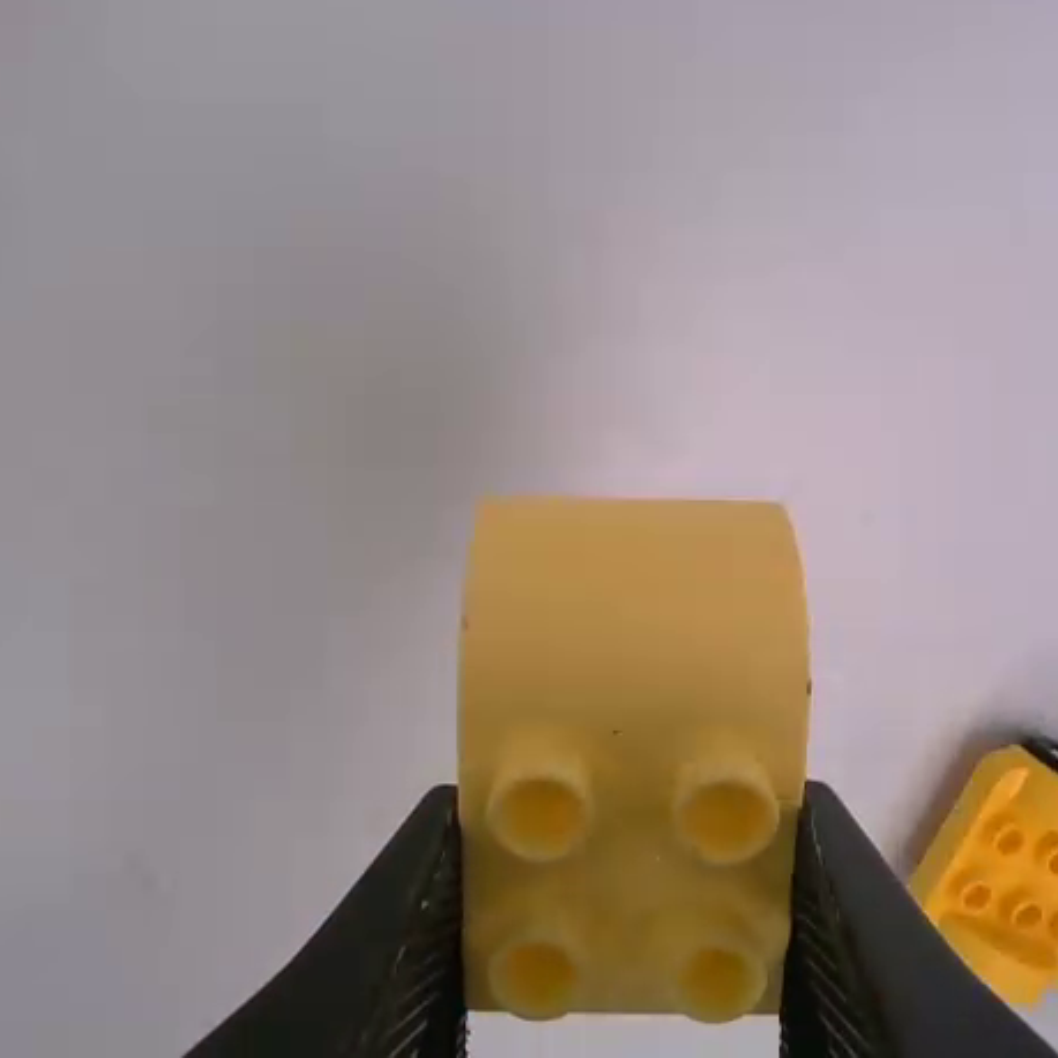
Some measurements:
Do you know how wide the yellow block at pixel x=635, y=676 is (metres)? About 0.032 m.
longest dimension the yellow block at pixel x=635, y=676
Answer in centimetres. About 5.3 cm.
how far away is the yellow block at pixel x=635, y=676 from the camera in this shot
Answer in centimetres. About 8.5 cm.
